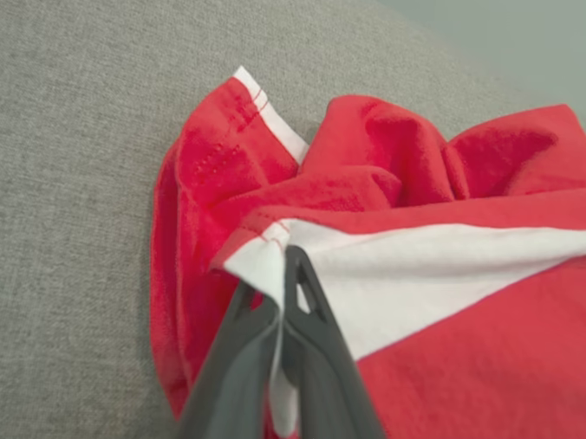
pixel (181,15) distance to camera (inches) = 7.6
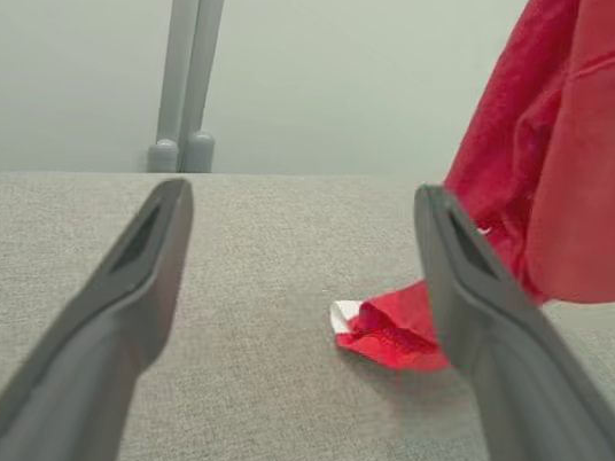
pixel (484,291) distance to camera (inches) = 3.1
